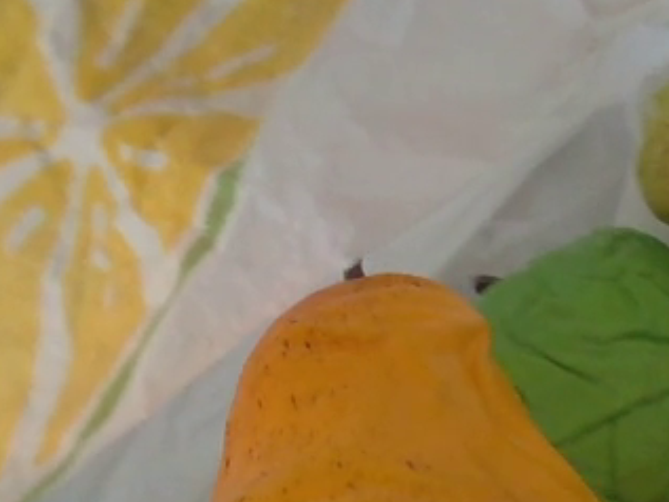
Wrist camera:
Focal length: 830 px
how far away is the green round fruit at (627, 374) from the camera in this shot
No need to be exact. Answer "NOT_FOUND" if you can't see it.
0.13 metres
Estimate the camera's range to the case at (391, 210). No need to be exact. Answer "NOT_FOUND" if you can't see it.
NOT_FOUND
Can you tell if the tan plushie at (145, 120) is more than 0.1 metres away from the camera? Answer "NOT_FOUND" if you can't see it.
NOT_FOUND
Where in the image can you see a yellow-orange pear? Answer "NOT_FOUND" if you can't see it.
(385, 488)
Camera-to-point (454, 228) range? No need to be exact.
0.25 metres
